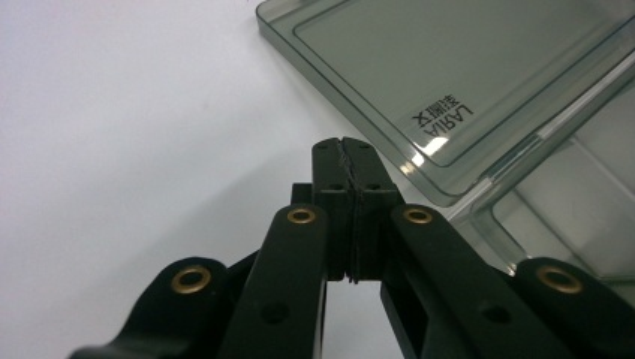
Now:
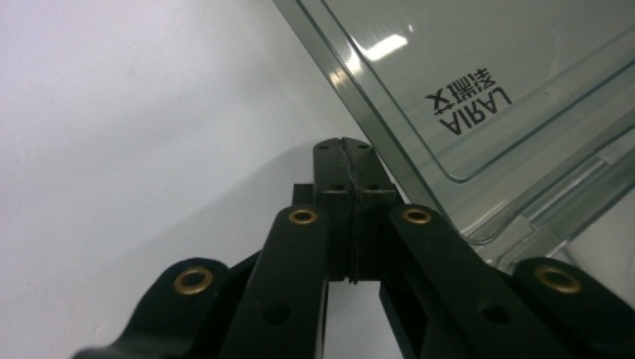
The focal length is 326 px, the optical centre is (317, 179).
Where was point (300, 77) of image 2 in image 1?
[323, 101]
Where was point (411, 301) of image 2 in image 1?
on the gripper
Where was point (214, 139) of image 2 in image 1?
[268, 150]
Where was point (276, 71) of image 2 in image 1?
[306, 98]
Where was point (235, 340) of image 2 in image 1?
on the gripper
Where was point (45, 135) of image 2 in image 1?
[154, 156]
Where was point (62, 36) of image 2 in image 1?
[156, 89]
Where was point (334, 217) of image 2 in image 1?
on the gripper
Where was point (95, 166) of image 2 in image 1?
[189, 175]
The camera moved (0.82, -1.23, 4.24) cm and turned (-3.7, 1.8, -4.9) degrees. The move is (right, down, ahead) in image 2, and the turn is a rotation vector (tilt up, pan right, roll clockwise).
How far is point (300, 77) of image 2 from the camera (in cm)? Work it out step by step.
Match in image 1: (323, 101)
Lens distortion: small
Corrected for the turn = (323, 101) rotated by (3.7, -1.8, 4.9) degrees = (320, 79)
Shift in x = 320 - 300 = 20 px
Pixels from centre = 320 - 317 = 3 px
Depth = (focal length · move right - pixels from centre · move ahead) / shift = (326 · 0.82 - 3 · 4.24) / 20 = (267.32 - 12.72) / 20 = 254.6 / 20 = 12.7 cm
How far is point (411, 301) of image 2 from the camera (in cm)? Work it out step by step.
Match in image 1: it moves with the camera, so can't triangulate
Depth ≈ 7.1 cm
